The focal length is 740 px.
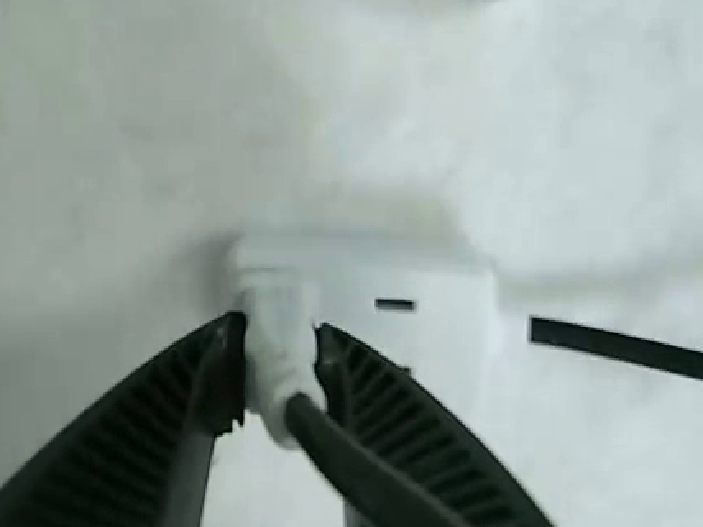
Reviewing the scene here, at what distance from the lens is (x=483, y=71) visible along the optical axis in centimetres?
14.4

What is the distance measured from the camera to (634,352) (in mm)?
154

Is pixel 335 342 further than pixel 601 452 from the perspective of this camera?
No

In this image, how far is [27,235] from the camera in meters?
0.146

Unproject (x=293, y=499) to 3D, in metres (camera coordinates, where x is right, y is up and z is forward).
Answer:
(-0.012, -0.050, 0.157)

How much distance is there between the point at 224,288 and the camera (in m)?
0.149

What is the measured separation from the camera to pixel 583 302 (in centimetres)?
15.2

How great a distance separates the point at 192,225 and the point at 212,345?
0.112ft

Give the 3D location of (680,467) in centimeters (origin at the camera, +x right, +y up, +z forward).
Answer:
(6.8, -4.2, 15.8)

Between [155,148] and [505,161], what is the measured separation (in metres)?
0.069

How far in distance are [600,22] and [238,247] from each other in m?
0.081

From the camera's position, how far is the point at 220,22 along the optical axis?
14.1 centimetres

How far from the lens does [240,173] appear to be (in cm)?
14.6

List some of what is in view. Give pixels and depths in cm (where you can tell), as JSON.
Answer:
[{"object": "white two-prong plug", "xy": [271, 301]}, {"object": "white outlet socket", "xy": [406, 306], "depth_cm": 14.9}]

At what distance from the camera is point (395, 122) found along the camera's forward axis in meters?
0.145

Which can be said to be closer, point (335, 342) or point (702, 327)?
point (335, 342)
